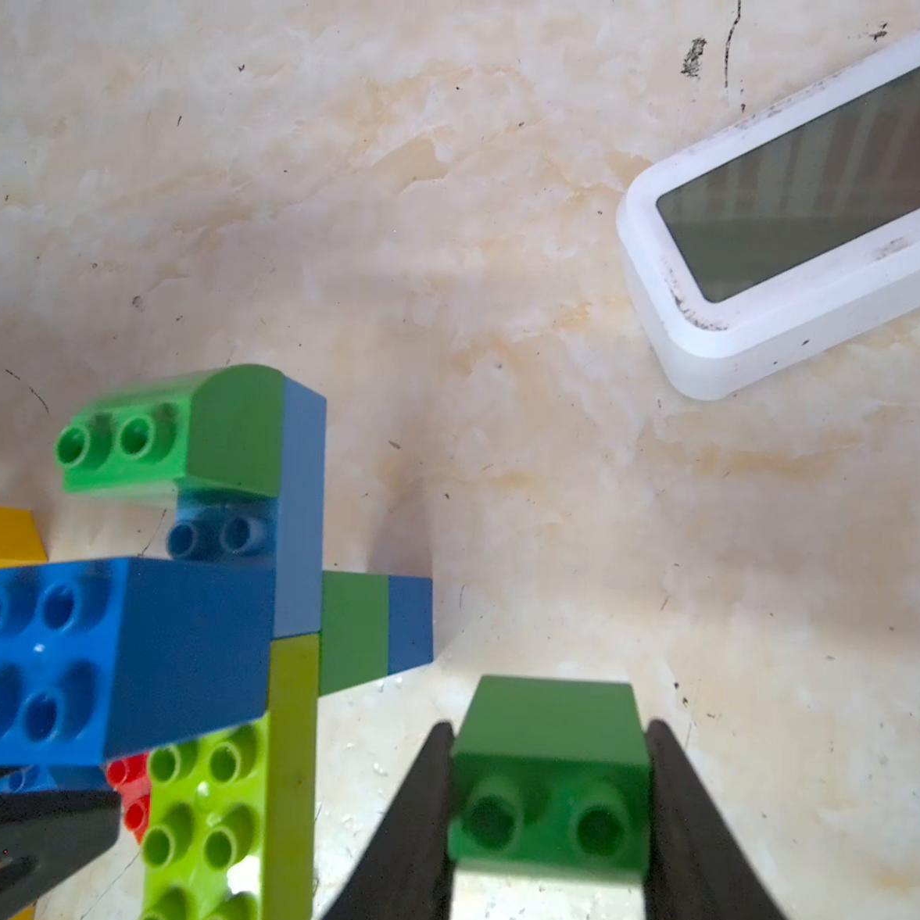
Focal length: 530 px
Loading items starting from the right side of the image, is the lime brick at pixel 227,845 loaded after or before the green end brick at pixel 551,750?
After.
Would taping a card over the left half of the image leave the lime brick at pixel 227,845 mostly uncovered?
No.
If you tore the picture into two strips with a vertical tear separating the blue brick at pixel 118,666 from the green end brick at pixel 551,750, which strip would the blue brick at pixel 118,666 be on, the right or left strip?
Left.
